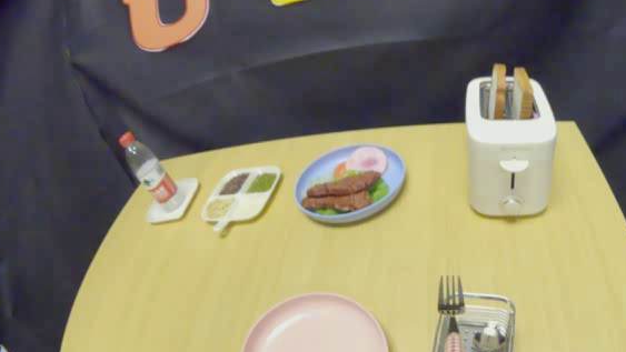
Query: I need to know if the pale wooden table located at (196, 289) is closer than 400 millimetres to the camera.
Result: No.
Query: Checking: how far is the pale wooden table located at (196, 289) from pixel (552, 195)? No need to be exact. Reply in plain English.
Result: The direct distance between the pale wooden table located at (196, 289) and pixel (552, 195) works out to 638 millimetres.
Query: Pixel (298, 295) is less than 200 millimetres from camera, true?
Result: No.
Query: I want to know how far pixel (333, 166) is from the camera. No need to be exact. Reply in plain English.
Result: Along the camera's viewing axis, pixel (333, 166) is 705 millimetres out.
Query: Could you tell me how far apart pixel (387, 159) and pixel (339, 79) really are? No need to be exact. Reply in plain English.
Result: Measured in 3D, the distance from pixel (387, 159) to pixel (339, 79) is 308 millimetres.
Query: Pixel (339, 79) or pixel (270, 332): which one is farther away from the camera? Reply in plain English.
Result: Between pixel (339, 79) and pixel (270, 332), the object deeper in the scene is pixel (339, 79).
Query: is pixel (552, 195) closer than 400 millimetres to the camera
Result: No.
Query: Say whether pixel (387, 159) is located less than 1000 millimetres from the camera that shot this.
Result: Yes.
